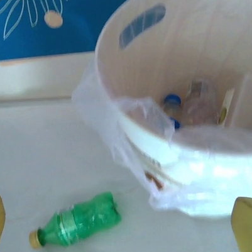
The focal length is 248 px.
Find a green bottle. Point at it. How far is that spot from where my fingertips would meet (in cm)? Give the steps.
Where the fingertips would meet: pixel (118, 208), depth ≈ 9.4 cm
Green bottle: pixel (80, 221), depth ≈ 40.7 cm
Ahead = object depth - fingertip depth = 40.7 - 9.4 = 31.3 cm
Right of the fingertips ≈ -5.9 cm
Down from the fingertips ≈ 13.4 cm
Distance = √(ahead² + right² + down²) = √(31.3² + (-5.9)² + 13.4²) = 34.6 cm
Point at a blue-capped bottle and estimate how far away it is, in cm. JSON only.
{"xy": [172, 102], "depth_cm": 45.3}
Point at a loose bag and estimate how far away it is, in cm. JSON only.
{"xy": [103, 120], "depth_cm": 24.9}
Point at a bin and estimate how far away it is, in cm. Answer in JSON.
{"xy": [123, 57], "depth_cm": 32.9}
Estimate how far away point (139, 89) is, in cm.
40.6
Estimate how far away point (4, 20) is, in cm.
48.3
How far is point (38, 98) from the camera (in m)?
0.684
